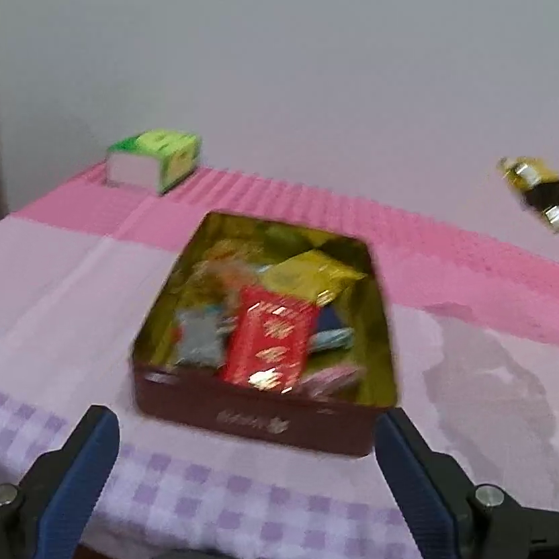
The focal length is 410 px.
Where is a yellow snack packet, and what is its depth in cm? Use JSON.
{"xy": [314, 277], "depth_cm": 37.6}
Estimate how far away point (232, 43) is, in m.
0.58
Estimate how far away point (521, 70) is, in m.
0.47
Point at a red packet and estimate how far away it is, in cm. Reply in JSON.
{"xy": [269, 344], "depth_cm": 28.8}
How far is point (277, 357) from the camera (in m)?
0.28
